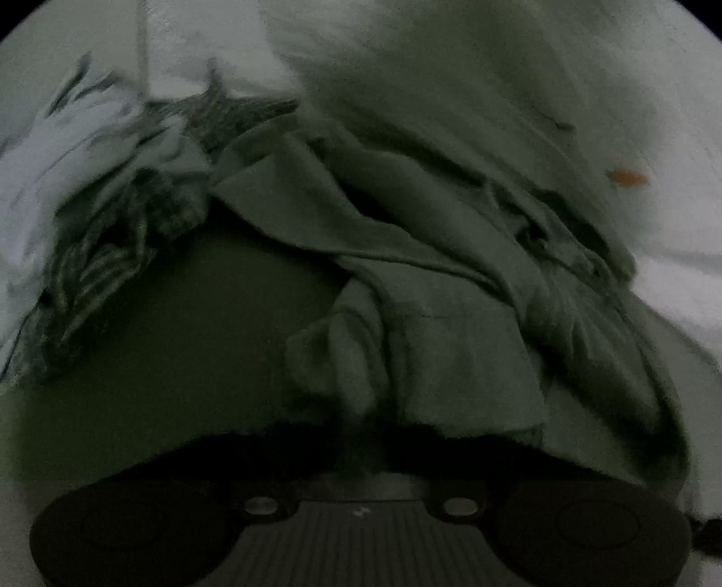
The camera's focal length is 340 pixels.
Point (x=365, y=576) vs point (x=364, y=33): is the first one nearer the camera?
Yep.
When you look at this photo, can you tell me which of the two, the white sheet at (x=586, y=67) or point (x=606, y=142), is positioned farther away from the camera that took it?
Point (x=606, y=142).
I'm trying to tell which is farther from the camera, point (x=162, y=500) or point (x=228, y=305).
Point (x=228, y=305).
